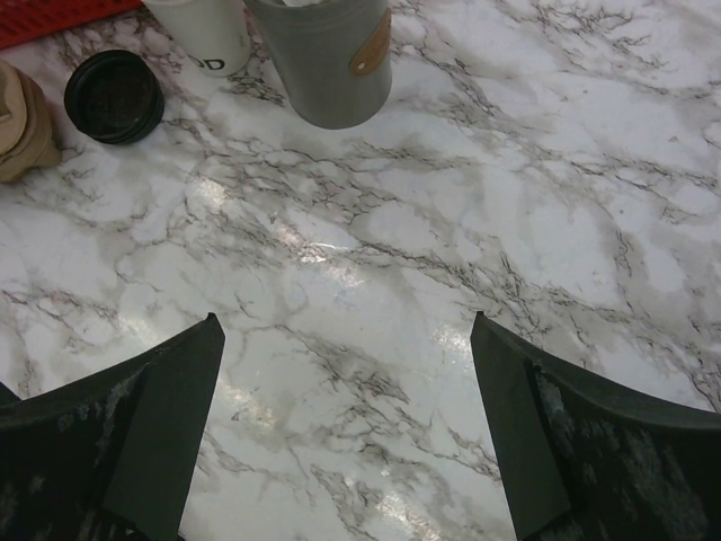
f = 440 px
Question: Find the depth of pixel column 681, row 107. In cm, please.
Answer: ~40.4 centimetres.

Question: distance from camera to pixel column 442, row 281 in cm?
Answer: ~39.8 centimetres.

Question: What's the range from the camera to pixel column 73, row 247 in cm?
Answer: ~43.8 centimetres.

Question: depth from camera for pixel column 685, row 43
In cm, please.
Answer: ~41.5 centimetres.

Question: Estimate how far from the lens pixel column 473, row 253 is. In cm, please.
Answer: ~39.9 centimetres.

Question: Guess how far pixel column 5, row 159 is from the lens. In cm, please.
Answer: ~39.0 centimetres.

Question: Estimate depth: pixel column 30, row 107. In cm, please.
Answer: ~39.9 centimetres.

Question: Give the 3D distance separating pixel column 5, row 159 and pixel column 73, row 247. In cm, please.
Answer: ~9.5 centimetres.

